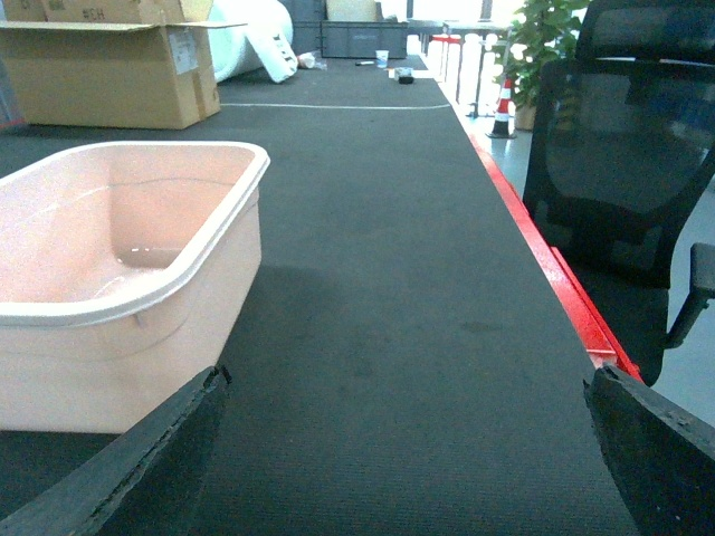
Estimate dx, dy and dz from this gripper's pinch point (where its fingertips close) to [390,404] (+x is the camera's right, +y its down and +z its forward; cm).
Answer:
(1.3, 8.4, 27.9)

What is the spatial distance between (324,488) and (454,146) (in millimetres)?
910

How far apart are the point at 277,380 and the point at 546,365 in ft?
0.822

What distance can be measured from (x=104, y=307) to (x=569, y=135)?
52.23 inches

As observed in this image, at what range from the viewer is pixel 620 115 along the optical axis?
1.181m

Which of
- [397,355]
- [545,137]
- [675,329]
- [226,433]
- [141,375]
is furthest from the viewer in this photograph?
[545,137]

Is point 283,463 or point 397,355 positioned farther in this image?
point 397,355

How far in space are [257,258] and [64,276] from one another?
203 mm

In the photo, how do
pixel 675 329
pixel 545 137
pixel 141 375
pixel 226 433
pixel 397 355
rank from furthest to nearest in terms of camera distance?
pixel 545 137 → pixel 675 329 → pixel 397 355 → pixel 226 433 → pixel 141 375

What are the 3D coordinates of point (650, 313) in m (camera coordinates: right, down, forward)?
(0.717, 0.086, 1.118)

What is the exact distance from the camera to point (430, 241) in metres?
0.648

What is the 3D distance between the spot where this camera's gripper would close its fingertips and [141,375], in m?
0.253

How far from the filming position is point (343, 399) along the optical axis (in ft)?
1.265

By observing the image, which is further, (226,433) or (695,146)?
(695,146)

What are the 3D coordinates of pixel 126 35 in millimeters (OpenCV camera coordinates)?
(-575, -591, 1077)

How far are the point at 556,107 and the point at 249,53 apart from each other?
1313mm

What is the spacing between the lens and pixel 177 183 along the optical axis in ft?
1.722

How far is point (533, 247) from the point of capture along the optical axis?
0.633 meters

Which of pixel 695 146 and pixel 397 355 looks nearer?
pixel 397 355

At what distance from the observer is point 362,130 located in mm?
1205

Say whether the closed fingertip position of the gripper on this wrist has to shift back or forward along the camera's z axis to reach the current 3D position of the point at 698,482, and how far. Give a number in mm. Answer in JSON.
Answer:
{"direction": "back", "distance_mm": 32}

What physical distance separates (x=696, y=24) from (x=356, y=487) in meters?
1.311

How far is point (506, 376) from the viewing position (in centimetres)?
40.9

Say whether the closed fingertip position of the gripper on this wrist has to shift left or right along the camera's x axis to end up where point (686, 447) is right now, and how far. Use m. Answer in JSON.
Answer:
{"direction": "right", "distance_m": 0.043}

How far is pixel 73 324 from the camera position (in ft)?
0.780

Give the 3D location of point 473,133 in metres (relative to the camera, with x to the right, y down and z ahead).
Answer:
(0.284, -0.382, 1.172)

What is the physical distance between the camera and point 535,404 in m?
0.381
